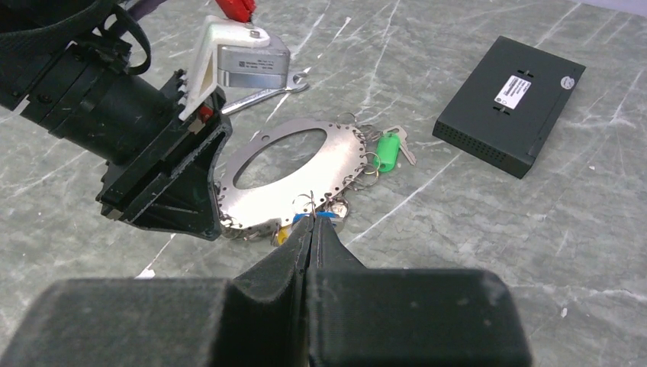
[INFO] real distance the point at (460, 163) to the point at (161, 20): 485 mm.
[INFO] the point at (460, 163) depth estimate: 342 mm.
[INFO] the point at (611, 329) depth estimate: 259 mm.
[INFO] the point at (161, 20) camera distance: 506 mm.
